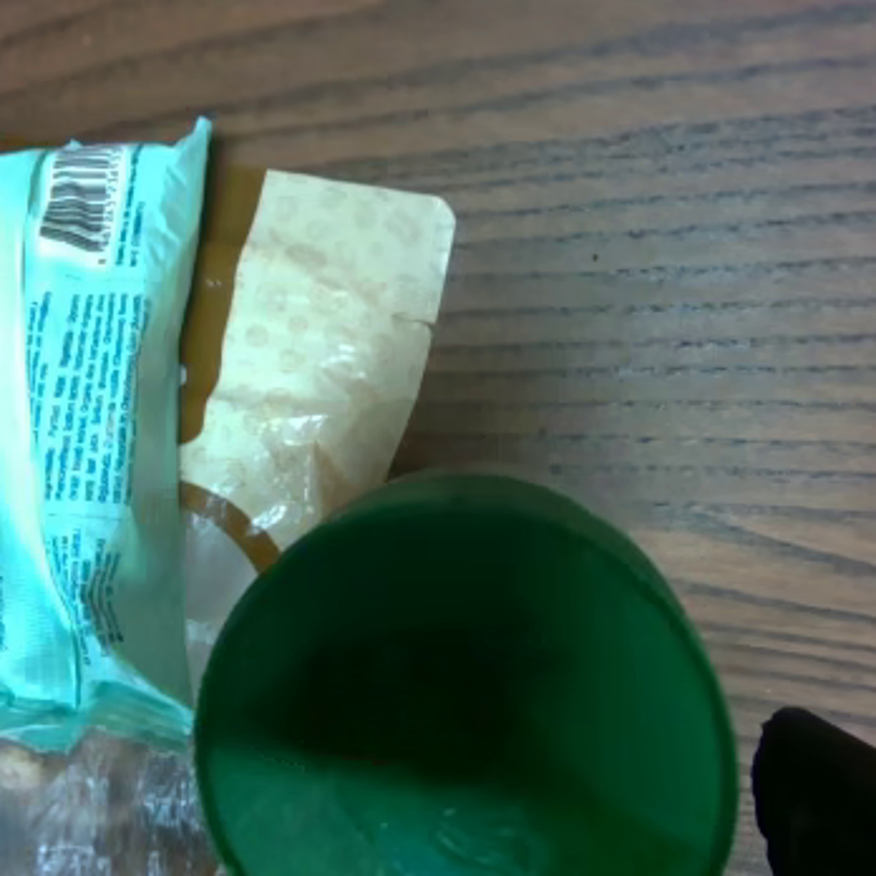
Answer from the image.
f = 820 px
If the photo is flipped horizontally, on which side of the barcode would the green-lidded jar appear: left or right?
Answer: left
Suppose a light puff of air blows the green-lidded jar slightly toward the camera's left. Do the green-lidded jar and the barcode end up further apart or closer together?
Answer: closer together
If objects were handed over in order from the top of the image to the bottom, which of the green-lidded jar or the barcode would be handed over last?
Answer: the green-lidded jar
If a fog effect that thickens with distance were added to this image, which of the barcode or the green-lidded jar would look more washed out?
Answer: the barcode
